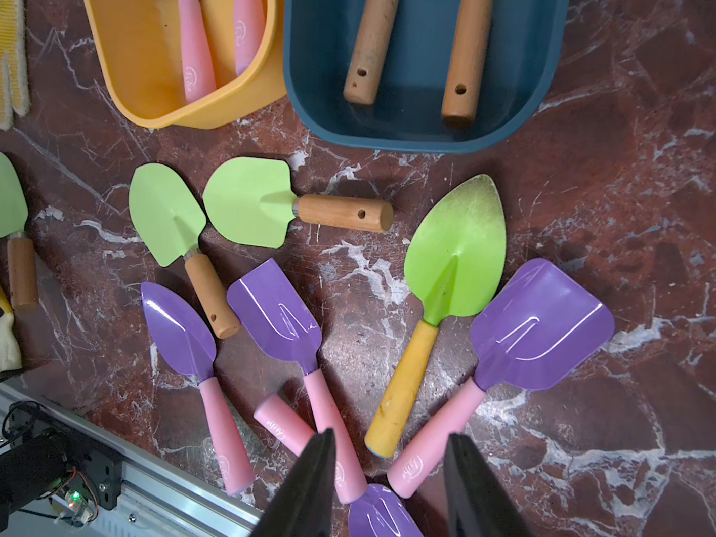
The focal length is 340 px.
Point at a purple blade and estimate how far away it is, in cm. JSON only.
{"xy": [546, 323], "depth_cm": 23.7}
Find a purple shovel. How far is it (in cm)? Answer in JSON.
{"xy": [184, 342], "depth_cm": 35.5}
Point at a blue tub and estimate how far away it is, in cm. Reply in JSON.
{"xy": [401, 123], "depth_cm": 26.5}
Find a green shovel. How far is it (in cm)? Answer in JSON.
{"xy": [458, 247], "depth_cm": 26.1}
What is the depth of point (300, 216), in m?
0.284
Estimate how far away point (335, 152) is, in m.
0.290
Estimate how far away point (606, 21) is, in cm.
22.2
